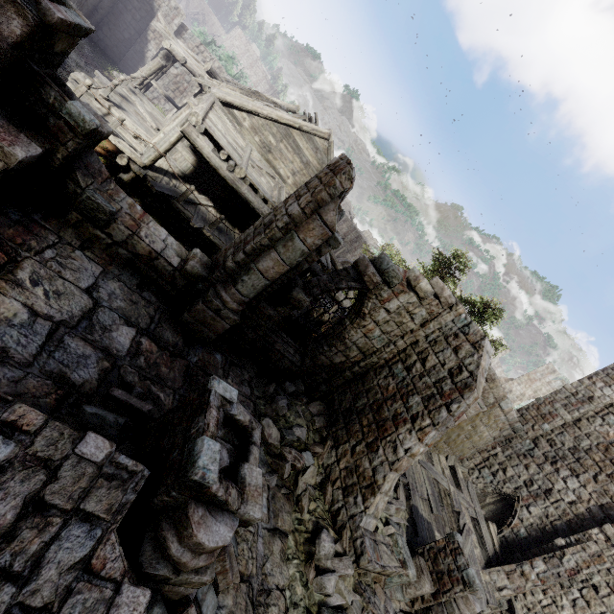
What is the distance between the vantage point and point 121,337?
19.4 ft

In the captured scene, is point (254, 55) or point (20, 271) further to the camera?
point (254, 55)

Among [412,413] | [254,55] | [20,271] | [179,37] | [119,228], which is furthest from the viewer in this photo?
[254,55]

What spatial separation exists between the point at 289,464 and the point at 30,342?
225 inches

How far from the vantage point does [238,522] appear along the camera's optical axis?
3.70 metres

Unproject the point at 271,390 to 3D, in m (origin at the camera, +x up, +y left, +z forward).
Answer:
(-2.41, 1.01, 8.81)

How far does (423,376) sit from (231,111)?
493 inches

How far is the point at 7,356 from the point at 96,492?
2732 millimetres

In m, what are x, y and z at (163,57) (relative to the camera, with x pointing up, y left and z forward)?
(11.77, 6.75, 14.45)

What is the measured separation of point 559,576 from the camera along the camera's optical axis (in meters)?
11.0

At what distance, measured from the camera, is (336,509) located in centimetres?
780

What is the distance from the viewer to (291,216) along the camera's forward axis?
265 inches

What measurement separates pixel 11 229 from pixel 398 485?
13646mm

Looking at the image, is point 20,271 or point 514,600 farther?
point 514,600

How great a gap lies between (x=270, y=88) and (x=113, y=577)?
95.1 metres

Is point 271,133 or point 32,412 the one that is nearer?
point 32,412

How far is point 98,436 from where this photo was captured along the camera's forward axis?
3053 millimetres

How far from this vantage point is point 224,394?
4.15 m

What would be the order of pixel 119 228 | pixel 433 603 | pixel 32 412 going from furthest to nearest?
1. pixel 433 603
2. pixel 119 228
3. pixel 32 412

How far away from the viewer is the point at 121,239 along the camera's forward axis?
680cm

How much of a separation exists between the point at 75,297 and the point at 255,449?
4.26 metres

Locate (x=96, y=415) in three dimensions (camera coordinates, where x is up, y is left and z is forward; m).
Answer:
(-1.55, 2.99, 4.36)

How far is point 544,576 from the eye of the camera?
36.8 feet
